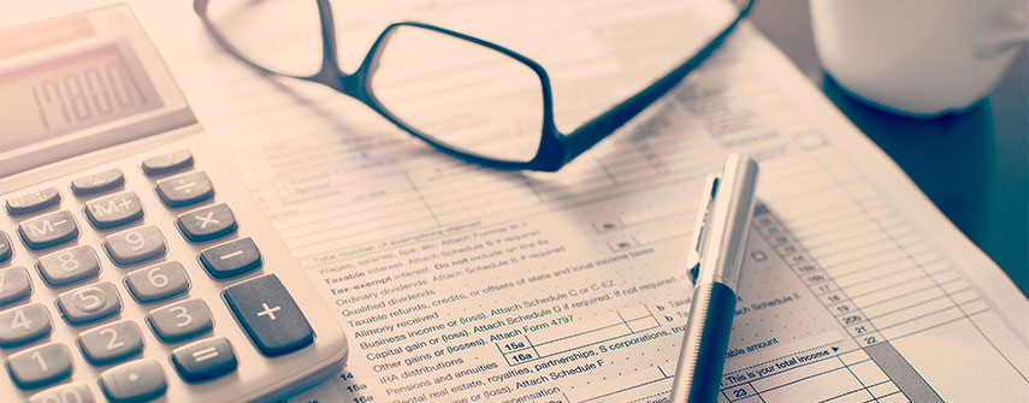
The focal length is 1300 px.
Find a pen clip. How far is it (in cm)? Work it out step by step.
Position in the image: (702, 225)
Endpoints: (693, 283), (714, 173)
Size in pixels = √((714 − 693)² + (283 − 173)²) = 112 px
True size ≈ 3.1 cm
Distance = focal length × true size ÷ size in pixels = 1300 × 3.1 ÷ 112 = 36.0 cm
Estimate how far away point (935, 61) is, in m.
0.40
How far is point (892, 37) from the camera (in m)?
0.40
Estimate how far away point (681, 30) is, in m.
0.46
